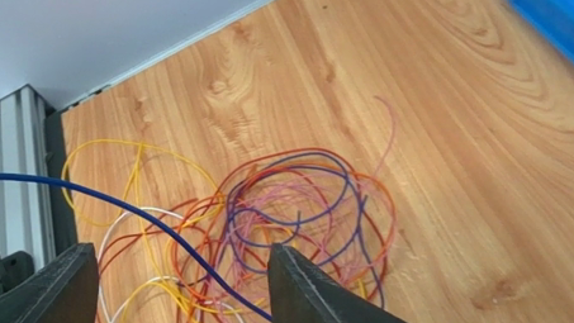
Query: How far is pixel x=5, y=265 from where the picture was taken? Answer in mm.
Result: 454 millimeters.
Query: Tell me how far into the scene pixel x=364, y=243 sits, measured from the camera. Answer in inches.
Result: 15.5 inches.
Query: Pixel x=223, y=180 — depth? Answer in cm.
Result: 44.6 centimeters.
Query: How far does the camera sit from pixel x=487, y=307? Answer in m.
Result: 0.356 meters.
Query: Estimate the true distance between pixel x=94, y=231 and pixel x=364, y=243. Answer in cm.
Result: 23.5 centimeters.
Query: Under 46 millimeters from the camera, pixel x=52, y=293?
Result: No.
